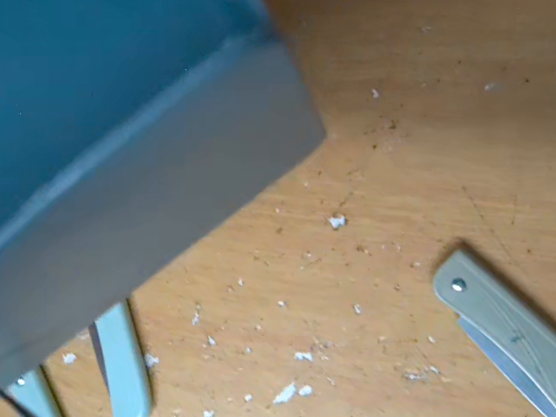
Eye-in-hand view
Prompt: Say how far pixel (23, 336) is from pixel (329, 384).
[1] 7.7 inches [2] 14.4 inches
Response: [1]

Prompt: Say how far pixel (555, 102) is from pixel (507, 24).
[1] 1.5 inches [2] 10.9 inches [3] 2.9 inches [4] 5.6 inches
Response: [1]

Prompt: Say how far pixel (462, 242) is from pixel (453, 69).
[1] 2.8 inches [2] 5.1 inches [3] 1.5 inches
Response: [1]

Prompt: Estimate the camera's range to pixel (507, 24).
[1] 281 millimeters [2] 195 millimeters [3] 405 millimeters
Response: [1]

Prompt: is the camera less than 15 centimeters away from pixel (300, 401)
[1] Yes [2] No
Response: [2]

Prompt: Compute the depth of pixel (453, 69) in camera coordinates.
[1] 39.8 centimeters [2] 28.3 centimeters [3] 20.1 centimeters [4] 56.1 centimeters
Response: [2]

